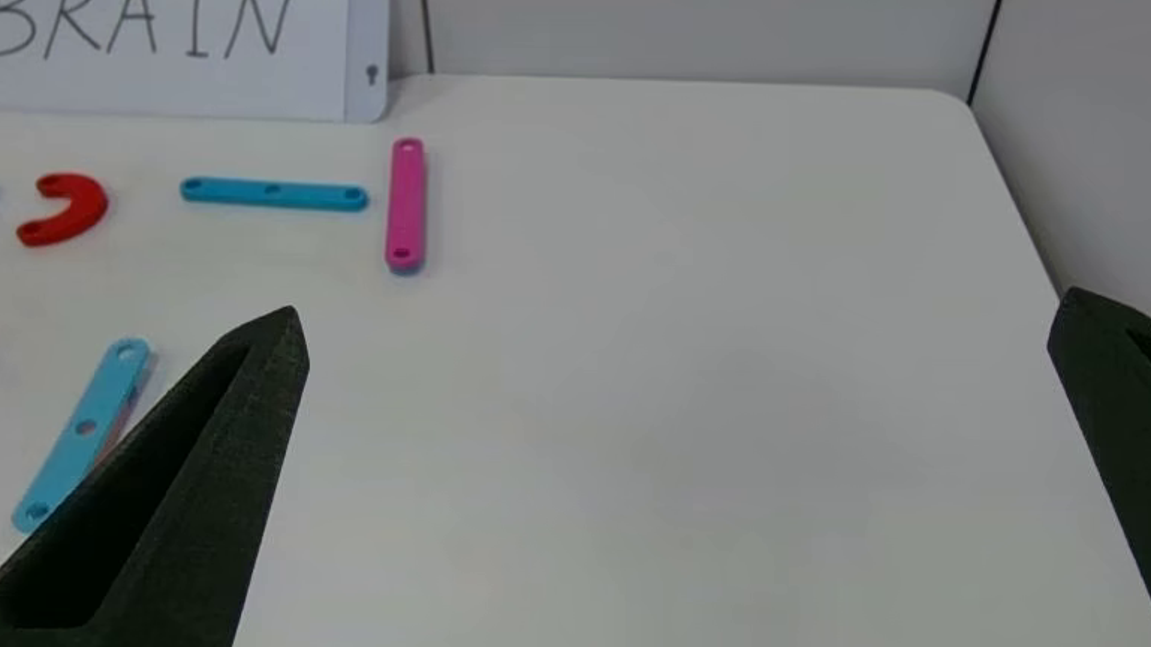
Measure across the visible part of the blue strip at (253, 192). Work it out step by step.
Real size ~ 11.6 cm
Edges: (180, 188), (368, 199)
Size in pixels = sqrt((368 - 180)**2 + (199 - 188)**2) = 188 px
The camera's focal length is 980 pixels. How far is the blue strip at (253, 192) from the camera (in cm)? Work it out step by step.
Distance = focal length * real size / size in pixels = 980 * 11.6 / 188 = 60.5 cm
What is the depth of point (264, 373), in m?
0.112
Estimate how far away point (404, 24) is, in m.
0.689
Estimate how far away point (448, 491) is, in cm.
43.5
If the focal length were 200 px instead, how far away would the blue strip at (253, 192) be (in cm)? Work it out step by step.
Distance = focal length * real size / size in pixels = 200 * 11.6 / 188 = 12.3 cm
